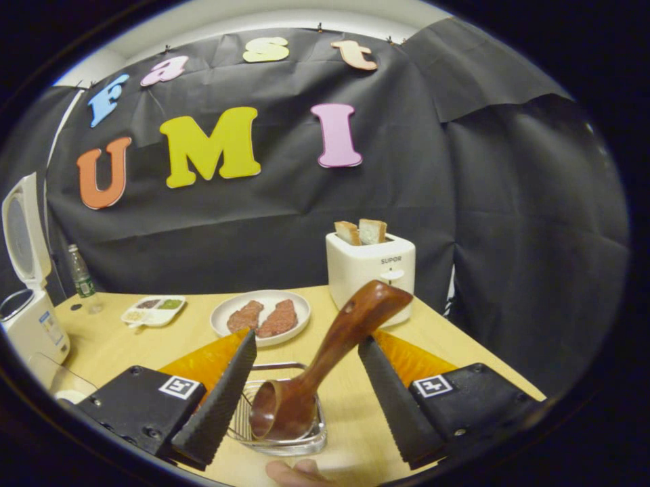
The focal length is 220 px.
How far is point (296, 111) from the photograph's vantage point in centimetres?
65.7

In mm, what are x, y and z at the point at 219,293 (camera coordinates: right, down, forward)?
(-388, 210, 719)

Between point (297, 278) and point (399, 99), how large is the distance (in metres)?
0.945

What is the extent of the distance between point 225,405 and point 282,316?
0.357 m

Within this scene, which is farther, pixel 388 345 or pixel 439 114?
pixel 439 114

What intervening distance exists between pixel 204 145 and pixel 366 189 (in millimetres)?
607

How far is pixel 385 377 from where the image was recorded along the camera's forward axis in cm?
8.8

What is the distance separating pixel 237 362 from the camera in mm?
96

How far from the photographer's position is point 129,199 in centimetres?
52.1

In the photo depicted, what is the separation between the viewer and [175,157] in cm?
57.1

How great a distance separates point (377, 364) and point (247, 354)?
8.1 centimetres

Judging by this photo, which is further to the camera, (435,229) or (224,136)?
(435,229)

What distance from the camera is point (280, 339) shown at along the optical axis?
13.06 inches

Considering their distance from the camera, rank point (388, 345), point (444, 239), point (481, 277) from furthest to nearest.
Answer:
point (444, 239)
point (481, 277)
point (388, 345)

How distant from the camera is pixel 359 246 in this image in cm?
35.7

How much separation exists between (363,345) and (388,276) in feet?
0.665

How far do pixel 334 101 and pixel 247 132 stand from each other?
36.2 cm

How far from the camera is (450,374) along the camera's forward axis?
0.222 feet

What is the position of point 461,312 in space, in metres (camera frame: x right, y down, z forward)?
(0.613, 0.334, 0.780)

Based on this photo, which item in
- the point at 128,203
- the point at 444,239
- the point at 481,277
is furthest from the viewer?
the point at 444,239

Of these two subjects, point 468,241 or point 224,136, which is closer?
point 224,136

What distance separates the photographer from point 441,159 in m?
0.739

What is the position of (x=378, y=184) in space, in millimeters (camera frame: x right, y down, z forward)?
(198, -242, 760)
